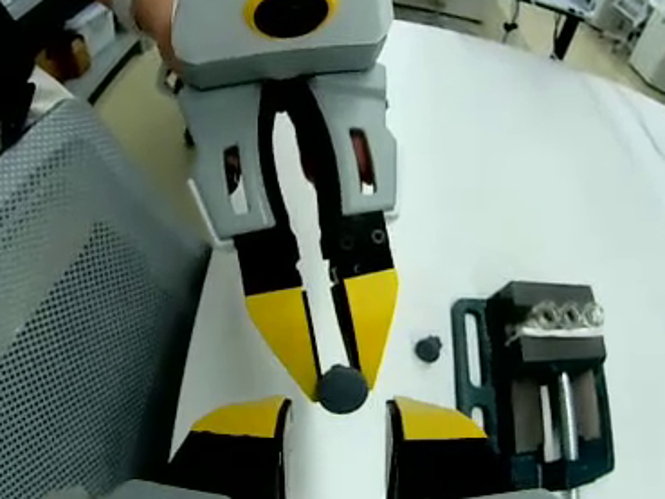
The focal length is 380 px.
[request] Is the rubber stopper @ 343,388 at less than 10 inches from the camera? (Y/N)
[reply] Y
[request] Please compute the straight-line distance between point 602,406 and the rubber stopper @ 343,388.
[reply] 10.0 inches
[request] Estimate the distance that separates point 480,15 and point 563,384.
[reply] 120.6 inches
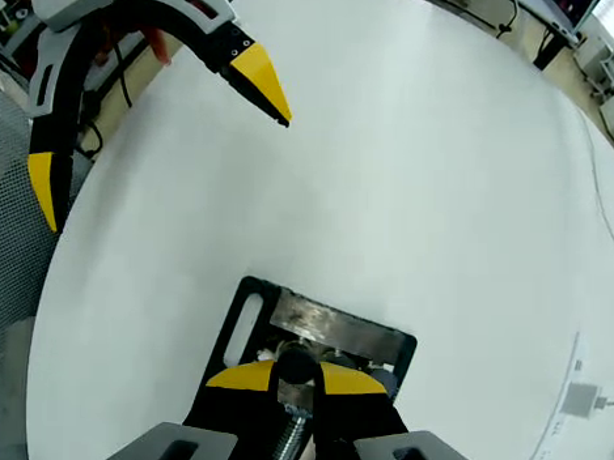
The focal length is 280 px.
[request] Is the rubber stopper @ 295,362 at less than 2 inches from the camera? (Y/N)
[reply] N
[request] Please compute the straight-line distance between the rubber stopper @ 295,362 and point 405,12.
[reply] 17.9 inches
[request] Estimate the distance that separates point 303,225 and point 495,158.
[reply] 8.7 inches
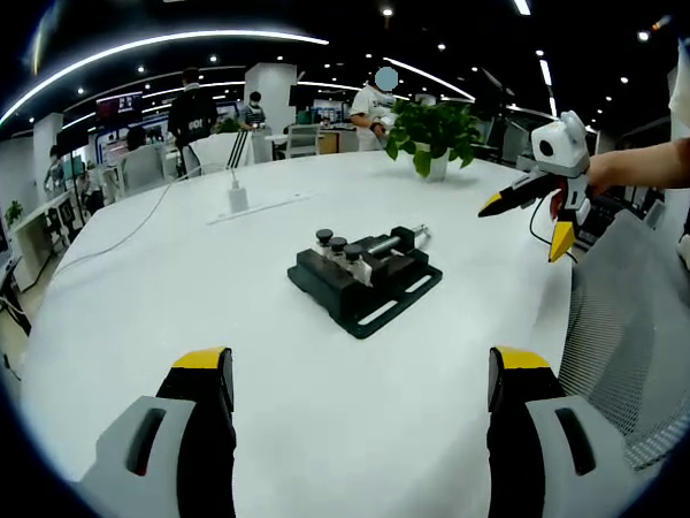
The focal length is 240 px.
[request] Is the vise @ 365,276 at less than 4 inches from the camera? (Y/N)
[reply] N
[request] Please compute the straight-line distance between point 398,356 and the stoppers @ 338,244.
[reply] 4.9 inches
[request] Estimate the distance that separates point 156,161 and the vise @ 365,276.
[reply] 81.6 inches
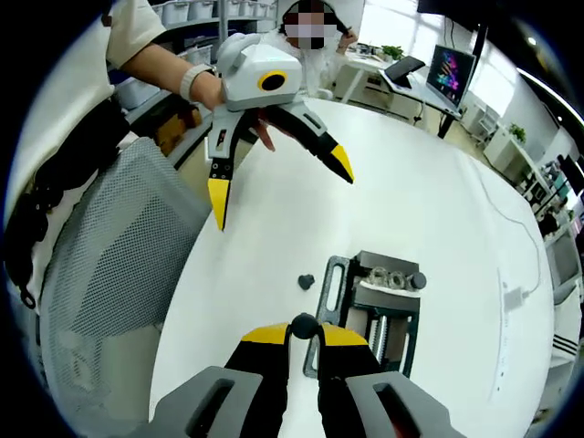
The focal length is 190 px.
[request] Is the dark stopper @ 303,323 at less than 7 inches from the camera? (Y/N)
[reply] Y
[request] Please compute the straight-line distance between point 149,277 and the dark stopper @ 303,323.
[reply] 9.2 inches
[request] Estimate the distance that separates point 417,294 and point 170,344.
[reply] 11.8 inches
